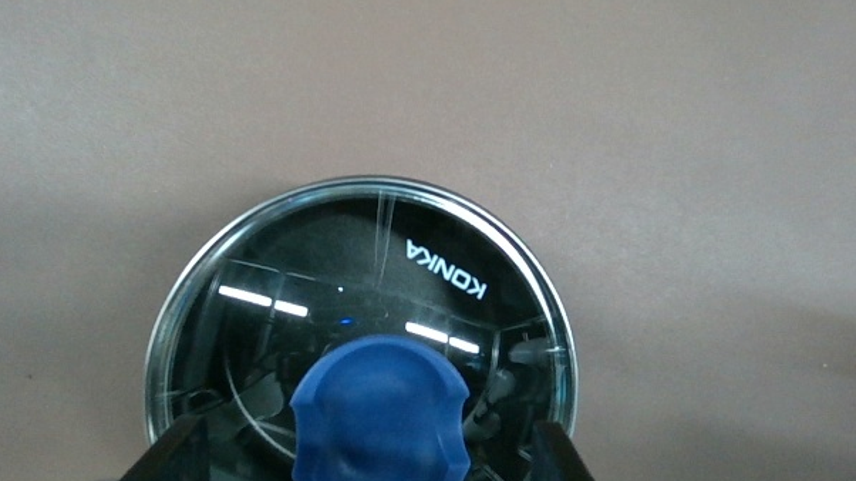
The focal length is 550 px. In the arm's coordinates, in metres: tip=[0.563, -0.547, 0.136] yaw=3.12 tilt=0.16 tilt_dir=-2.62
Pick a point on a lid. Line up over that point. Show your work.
Lid: at (374, 430)
Where the gripper would land: (368, 441)
Gap right in the picture ≈ 0.002 m
Gap up in the picture ≈ 0.003 m
Picture right, in the arm's axes = (cos(yaw), sin(yaw)) = (cos(3.12), sin(3.12)) = (-1.000, 0.022)
Picture up, in the arm's axes = (-sin(yaw), cos(yaw)) = (-0.022, -1.000)
Move = gap right × picture right + gap up × picture up = 0.002 × (-1.000, 0.022) + 0.003 × (-0.022, -1.000) = (-0.002, -0.003) m
Target = tip + move = (0.563, -0.547) + (-0.002, -0.003) = (0.561, -0.550) m
Distance to move = √((-0.002)² + (-0.003)²) = 0.004 m
Lined up before the move (within 0.02 m)? 0.004 < 0.02, so yes
